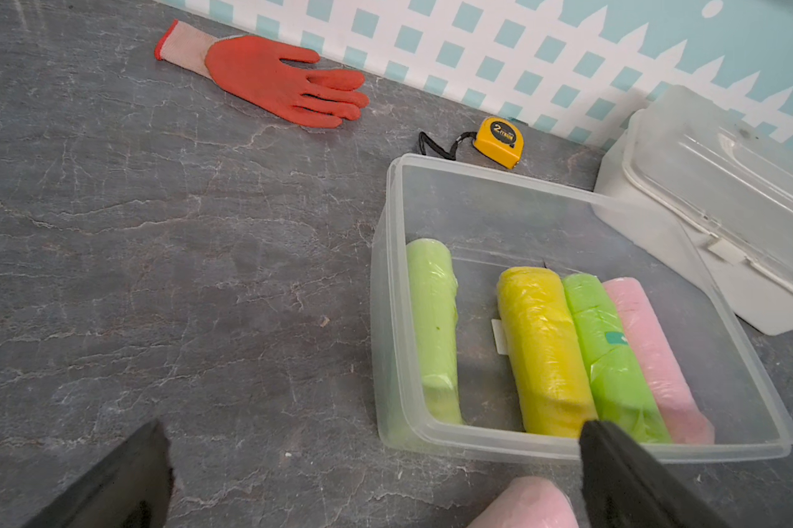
Please estimate how far the yellow roll located at (x=532, y=304) lies ahead of the gripper tips along its pointing axis. Use centimetres. Just the number.

21.0

How far do the fingertips need to slide left or right to match up with the green roll located at (x=623, y=400) (centimetres)?

right: 19.3

How much reach is still needed along the approach axis to get level with the green roll located at (x=623, y=400) (centimetres)? Just the number.

16.1

